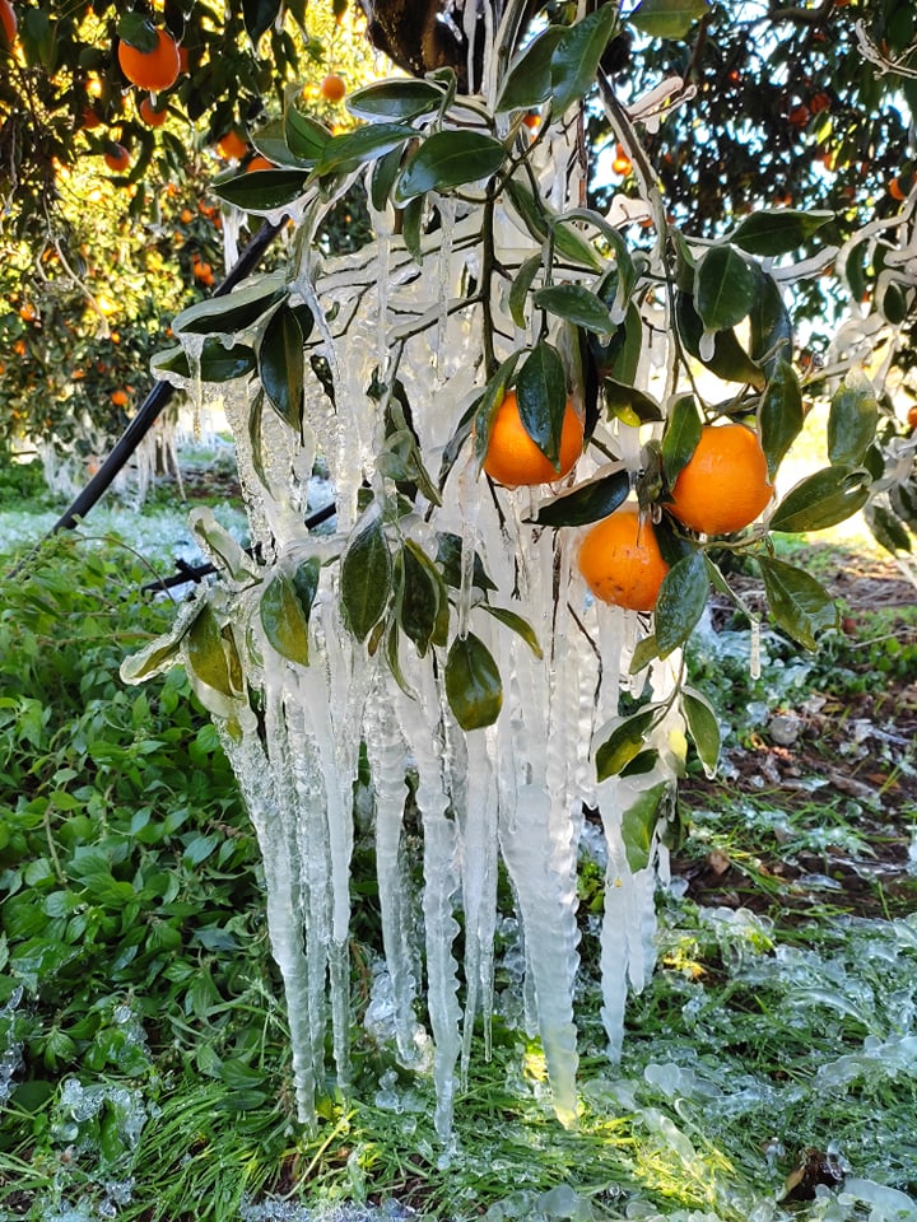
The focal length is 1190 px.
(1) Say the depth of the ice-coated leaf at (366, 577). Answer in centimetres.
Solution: The depth is 75.6 centimetres.
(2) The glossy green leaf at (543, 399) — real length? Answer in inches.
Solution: Approximately 2.9 inches.
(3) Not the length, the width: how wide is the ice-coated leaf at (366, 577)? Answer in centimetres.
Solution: Looks like 3.3 centimetres.
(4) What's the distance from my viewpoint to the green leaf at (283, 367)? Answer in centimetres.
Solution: I'd say 78.3 centimetres.
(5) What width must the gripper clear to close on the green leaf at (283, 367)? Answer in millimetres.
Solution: roughly 30 millimetres
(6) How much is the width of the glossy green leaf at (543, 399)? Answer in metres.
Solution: I'd say 0.029 metres.
